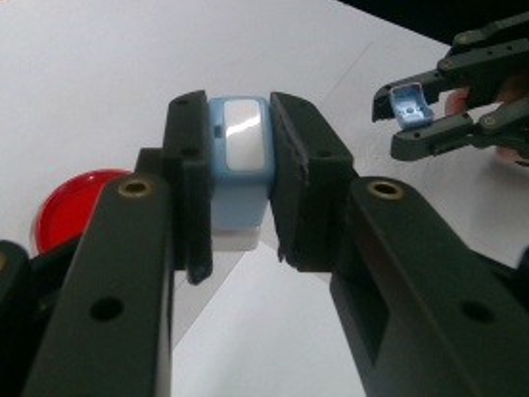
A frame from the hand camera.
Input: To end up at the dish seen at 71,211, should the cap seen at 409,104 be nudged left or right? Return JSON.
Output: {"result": "left"}
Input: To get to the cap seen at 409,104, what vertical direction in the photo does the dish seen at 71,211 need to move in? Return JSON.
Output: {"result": "up"}
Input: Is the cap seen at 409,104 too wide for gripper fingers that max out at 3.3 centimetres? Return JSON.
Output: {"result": false}
